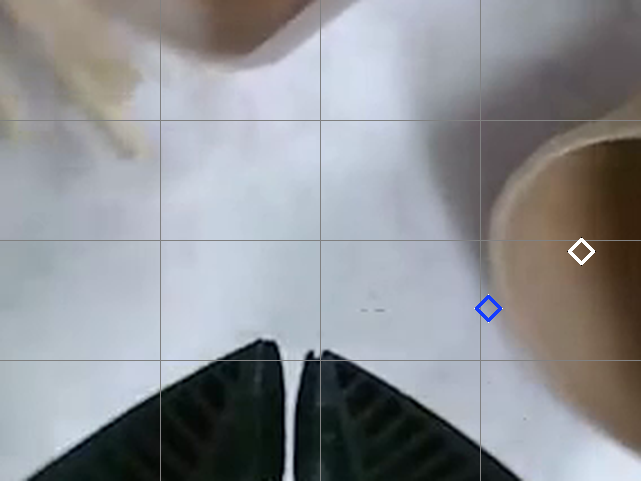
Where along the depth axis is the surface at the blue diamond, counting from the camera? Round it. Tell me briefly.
That's 19 cm.
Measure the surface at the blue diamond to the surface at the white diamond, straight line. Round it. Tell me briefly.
Looks like 2 cm.
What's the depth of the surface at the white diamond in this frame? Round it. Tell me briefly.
I'd say 19 cm.
